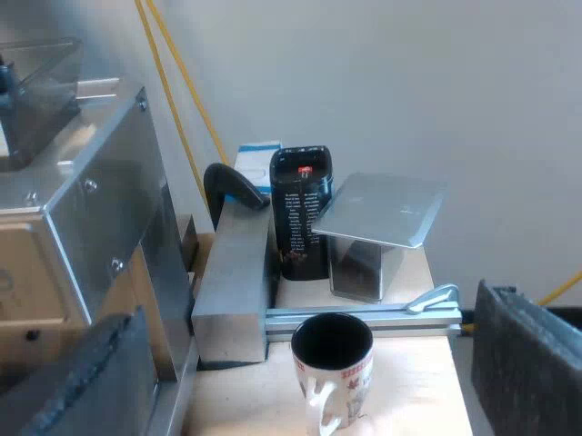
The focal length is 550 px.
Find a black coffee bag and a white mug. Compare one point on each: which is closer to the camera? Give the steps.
Black coffee bag: pixel (303, 213), depth ≈ 72.0 cm
White mug: pixel (332, 372), depth ≈ 51.2 cm
Comparison: 51.2 < 72.0
Closer to the camera: white mug
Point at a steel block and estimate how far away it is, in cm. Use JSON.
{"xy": [232, 272], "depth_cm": 68.1}
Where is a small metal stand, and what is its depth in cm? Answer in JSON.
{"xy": [377, 218], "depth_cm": 66.5}
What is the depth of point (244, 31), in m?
1.09
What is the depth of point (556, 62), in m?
1.13
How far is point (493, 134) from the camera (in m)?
1.22
